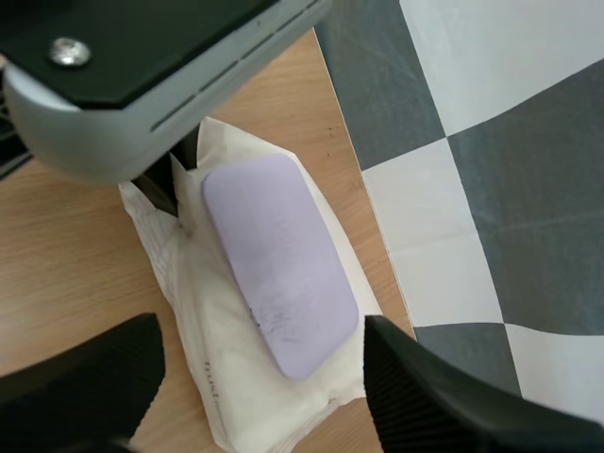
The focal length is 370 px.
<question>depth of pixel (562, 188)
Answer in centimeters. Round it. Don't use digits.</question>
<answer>Twenty-three centimetres</answer>
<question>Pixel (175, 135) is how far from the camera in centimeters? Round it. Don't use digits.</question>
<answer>Nine centimetres</answer>
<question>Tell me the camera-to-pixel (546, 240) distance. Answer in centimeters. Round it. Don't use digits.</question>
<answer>Twenty-four centimetres</answer>
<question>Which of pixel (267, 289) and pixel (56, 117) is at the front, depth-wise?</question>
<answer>Pixel (56, 117)</answer>
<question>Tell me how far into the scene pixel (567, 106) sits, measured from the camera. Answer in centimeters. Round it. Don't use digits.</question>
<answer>Twenty-two centimetres</answer>
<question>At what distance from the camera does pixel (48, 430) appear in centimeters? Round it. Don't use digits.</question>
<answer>Seven centimetres</answer>
